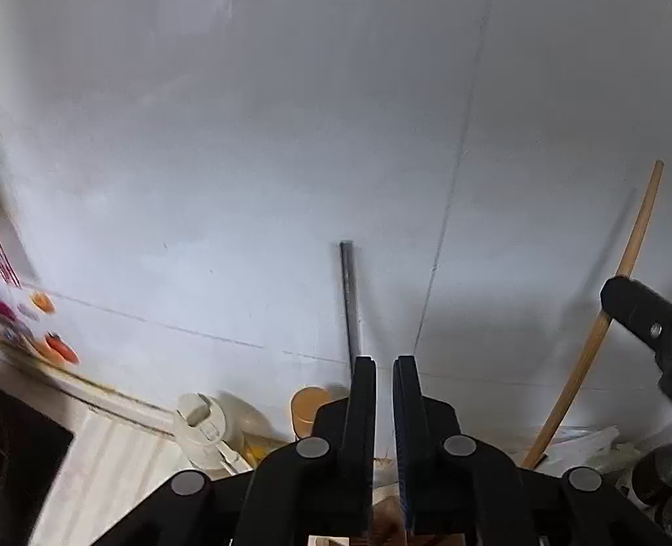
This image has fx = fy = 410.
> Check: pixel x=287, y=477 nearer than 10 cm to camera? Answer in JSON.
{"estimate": true}
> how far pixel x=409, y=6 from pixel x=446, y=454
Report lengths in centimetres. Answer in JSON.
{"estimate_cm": 16.3}
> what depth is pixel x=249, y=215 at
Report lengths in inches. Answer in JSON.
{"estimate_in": 9.1}
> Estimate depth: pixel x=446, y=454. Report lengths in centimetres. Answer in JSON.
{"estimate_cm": 7.3}
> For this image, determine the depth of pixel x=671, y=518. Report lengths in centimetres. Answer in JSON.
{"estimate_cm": 22.1}
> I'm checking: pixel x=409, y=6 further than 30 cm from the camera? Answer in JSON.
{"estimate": false}
